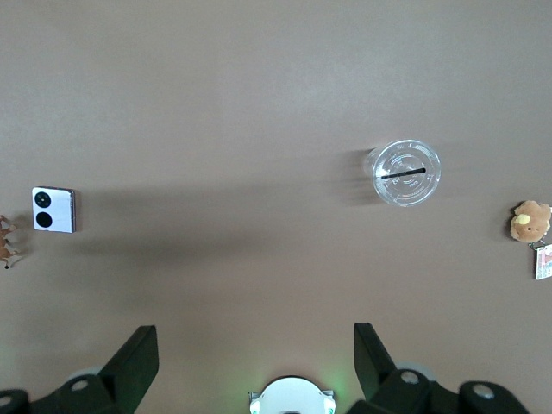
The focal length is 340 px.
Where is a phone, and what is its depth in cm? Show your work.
Pixel: (54, 210)
Opposite edges: (54, 187), (54, 231)
Size in the image = 231 − 187 = 44 px
Physical size ≈ 8.8 cm
Distance = focal length × physical size / size in the image = 340 × 8.8 / 44 = 68.0 cm
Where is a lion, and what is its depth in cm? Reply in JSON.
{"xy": [3, 251], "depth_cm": 64.9}
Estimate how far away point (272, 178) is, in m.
0.63
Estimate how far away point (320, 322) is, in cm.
69.3
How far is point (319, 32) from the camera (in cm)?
56.6
